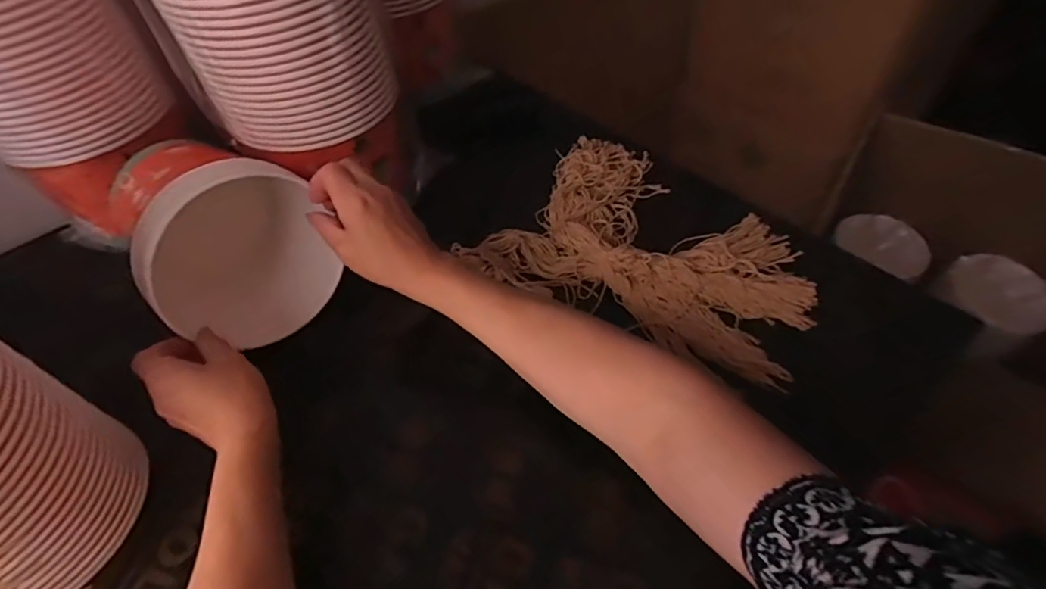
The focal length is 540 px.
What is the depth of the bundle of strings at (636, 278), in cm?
54.8
